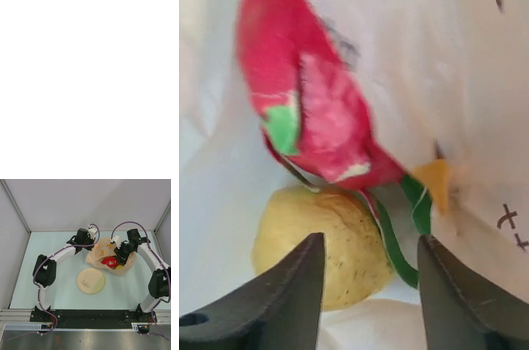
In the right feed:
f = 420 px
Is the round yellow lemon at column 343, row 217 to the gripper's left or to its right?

left

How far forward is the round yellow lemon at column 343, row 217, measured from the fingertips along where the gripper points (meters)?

about 0.052 m

